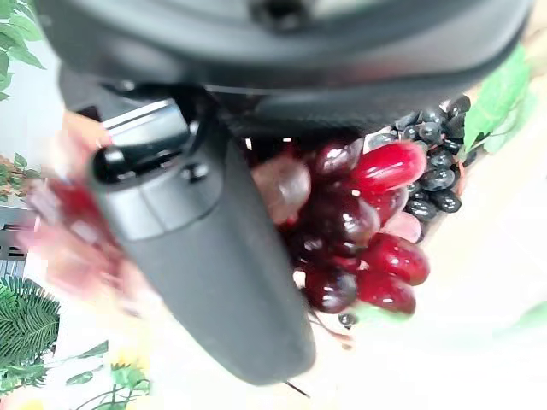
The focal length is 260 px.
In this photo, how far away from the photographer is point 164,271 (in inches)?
2.22

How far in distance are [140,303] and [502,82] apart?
0.974 feet

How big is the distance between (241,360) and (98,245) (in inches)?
2.49

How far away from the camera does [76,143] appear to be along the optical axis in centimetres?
8.9

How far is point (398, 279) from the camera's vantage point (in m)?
0.103

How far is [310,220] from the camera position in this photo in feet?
0.322

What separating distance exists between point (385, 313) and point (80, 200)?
0.118m

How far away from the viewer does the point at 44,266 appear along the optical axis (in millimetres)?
89

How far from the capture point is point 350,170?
0.099 meters

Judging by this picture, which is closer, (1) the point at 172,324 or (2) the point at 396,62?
(2) the point at 396,62

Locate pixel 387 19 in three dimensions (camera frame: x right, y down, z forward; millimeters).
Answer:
(19, -31, 41)

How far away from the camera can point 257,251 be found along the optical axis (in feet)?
0.197

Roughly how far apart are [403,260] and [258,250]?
0.071 meters

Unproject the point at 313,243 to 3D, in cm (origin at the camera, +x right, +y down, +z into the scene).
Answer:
(1.6, 1.2, 9.8)

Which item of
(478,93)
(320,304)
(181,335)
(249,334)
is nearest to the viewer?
(249,334)

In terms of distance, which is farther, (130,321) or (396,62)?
(130,321)

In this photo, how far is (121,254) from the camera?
0.091 meters
